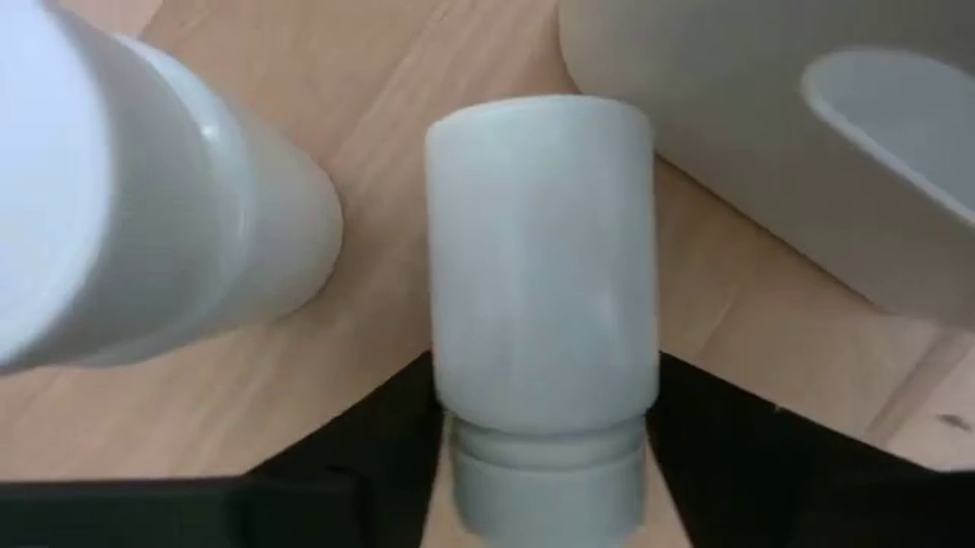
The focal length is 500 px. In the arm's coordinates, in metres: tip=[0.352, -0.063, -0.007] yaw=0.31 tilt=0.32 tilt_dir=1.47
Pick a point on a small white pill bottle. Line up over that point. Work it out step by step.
Small white pill bottle: pixel (541, 306)
Where the gripper would land: (537, 364)
Offset right in the picture ≈ -0.006 m
Offset up in the picture ≈ 0.017 m
Picture right, in the arm's axes = (cos(yaw), sin(yaw)) = (cos(0.31), sin(0.31)) = (0.952, 0.305)
Picture up, in the arm's axes = (-sin(yaw), cos(yaw)) = (-0.305, 0.952)
Move = offset right × picture right + offset up × picture up = -0.006 × (0.952, 0.305) + 0.017 × (-0.305, 0.952) = (-0.011, 0.014) m
Target = tip + move = (0.352, -0.063) + (-0.011, 0.014) = (0.341, -0.049) m
Distance to move = √((-0.011)² + 0.014²) = 0.018 m
Lined up to begin with (within 0.02 m)? 0.018 < 0.02, so yes
